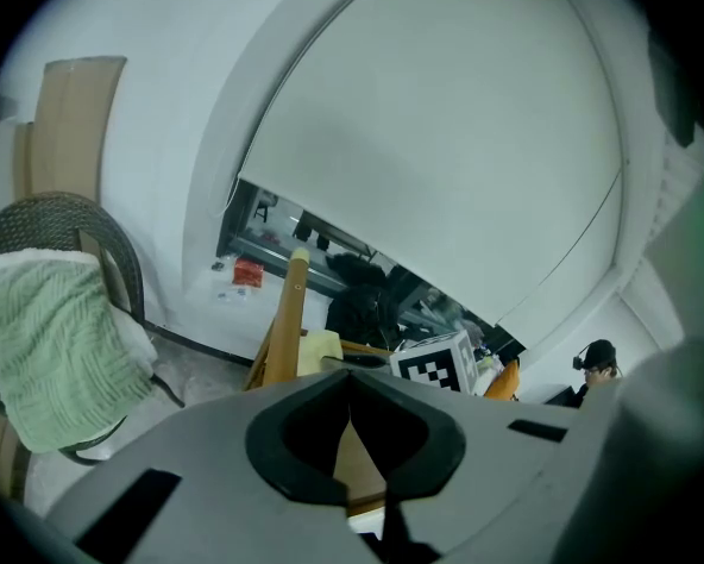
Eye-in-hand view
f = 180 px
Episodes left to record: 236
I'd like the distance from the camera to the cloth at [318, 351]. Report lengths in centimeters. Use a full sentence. From the lens, the cloth at [318, 351] is about 25 cm away.
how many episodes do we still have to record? 236 episodes
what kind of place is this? indoor room by a window
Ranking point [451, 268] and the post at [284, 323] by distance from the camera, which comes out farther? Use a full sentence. Of the two, point [451, 268] and the post at [284, 323], the farther is point [451, 268].
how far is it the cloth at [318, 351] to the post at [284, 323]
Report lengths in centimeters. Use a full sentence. The distance from the cloth at [318, 351] to the post at [284, 323] is 11 cm.
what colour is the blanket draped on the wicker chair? The blanket is light green.
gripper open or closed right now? partly open, tips together
